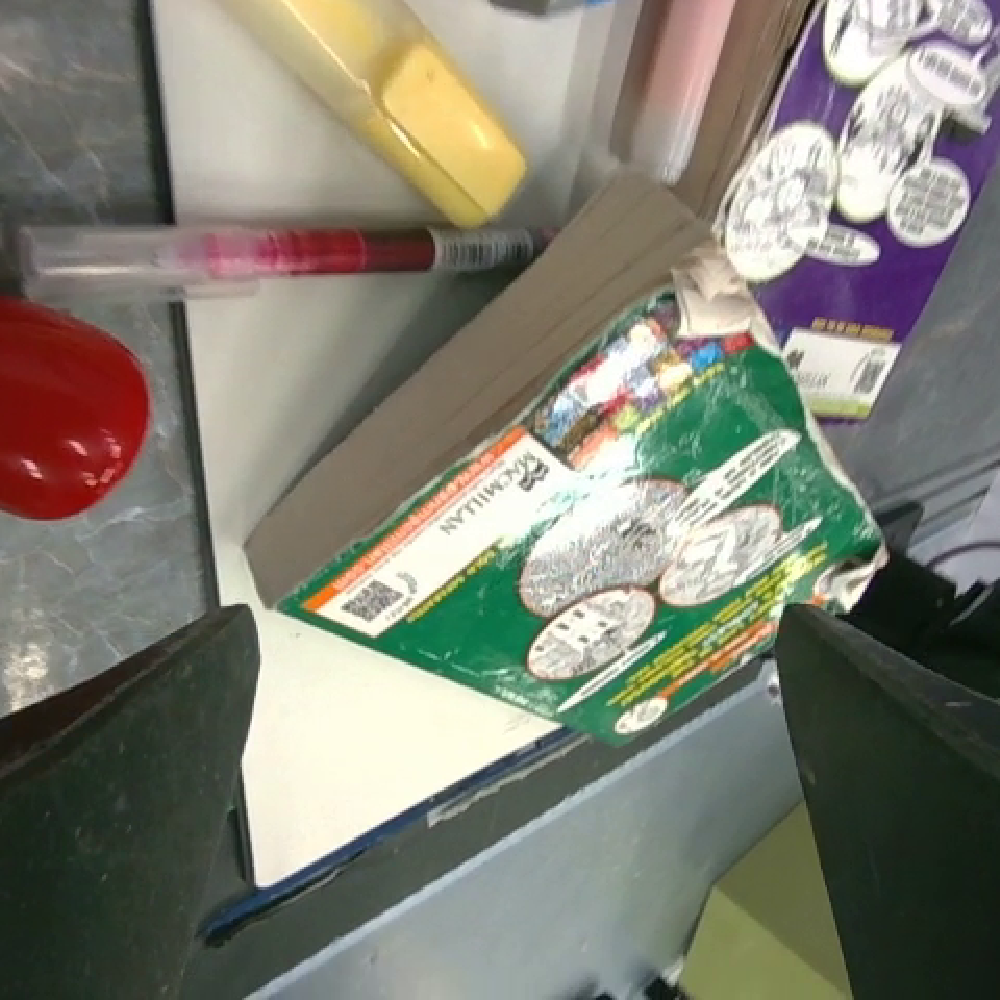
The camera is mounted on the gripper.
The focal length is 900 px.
Going straight to the purple book at (913, 71) from the red pen at (159, 261), does the wrist move toward the image's left or right side?
Answer:
Right
Would the yellow highlighter at (355, 46) need a longer hook than the purple book at (913, 71) to pull it in to the camera?
Answer:
No
If the camera fired its flash, would the purple book at (913, 71) catch more of that light than the red pen at (159, 261)?
Answer:
No
Laying a cloth over one half of the frame, left or right, which half leaves the purple book at (913, 71) covered?
Answer:
Right
For a viewer looking at a mirror reflection of this photo, which item sits on the left-hand side, the yellow highlighter at (355, 46) or the red pen at (159, 261)?
Answer:
The yellow highlighter
